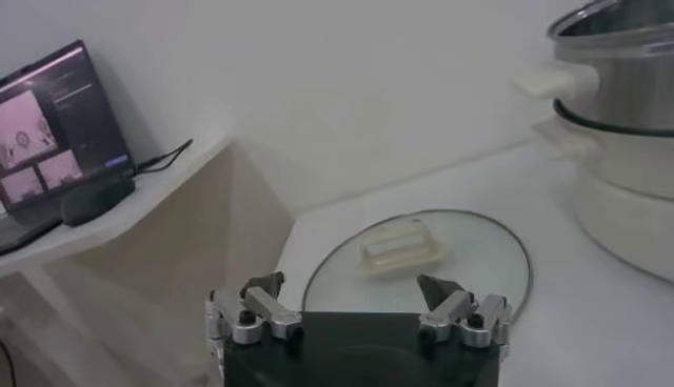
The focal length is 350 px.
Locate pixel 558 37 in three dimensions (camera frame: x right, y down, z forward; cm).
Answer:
(19.2, -13.7, 29.8)

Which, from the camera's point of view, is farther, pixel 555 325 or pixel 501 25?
pixel 501 25

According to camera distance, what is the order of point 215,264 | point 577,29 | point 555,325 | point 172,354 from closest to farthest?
1. point 555,325
2. point 577,29
3. point 215,264
4. point 172,354

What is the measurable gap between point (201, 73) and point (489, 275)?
22.75 inches

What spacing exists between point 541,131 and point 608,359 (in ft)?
0.681

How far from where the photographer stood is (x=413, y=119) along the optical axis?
0.620m

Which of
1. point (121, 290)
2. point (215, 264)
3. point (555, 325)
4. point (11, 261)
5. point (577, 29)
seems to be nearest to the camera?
point (555, 325)

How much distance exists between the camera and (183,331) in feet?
3.040

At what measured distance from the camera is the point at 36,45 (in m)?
0.648

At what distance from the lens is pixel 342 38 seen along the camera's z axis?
57.8 cm

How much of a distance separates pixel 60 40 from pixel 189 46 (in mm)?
252

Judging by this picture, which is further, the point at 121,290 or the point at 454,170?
the point at 121,290

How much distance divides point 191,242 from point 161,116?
0.953ft

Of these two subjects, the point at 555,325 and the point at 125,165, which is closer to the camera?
the point at 555,325

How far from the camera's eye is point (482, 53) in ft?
1.840

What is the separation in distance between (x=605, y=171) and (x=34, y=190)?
0.956 m

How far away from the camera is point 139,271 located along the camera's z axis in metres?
0.851

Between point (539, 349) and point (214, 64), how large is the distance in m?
0.633

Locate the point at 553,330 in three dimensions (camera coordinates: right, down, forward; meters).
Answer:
(0.192, 0.121, 0.306)

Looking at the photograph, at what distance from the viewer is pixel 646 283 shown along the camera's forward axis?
0.310 metres

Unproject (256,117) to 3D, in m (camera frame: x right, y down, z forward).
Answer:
(-0.155, -0.147, 0.655)

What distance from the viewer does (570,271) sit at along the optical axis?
1.153 feet

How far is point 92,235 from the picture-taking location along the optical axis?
0.391 meters
